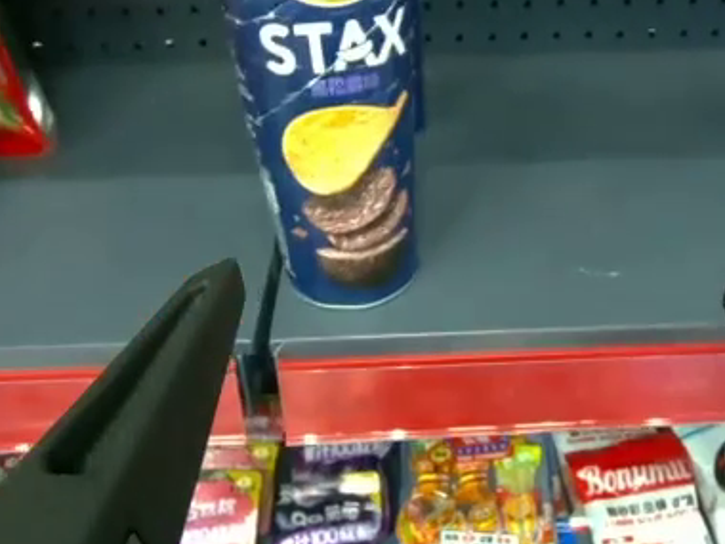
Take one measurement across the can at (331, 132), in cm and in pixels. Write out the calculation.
True size ≈ 6.1 cm
Opposite edges: (250, 132), (413, 132)
Size in pixels = 413 − 250 = 163 px
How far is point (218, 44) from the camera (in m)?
0.45
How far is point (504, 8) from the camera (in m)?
0.45
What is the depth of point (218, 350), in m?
0.11
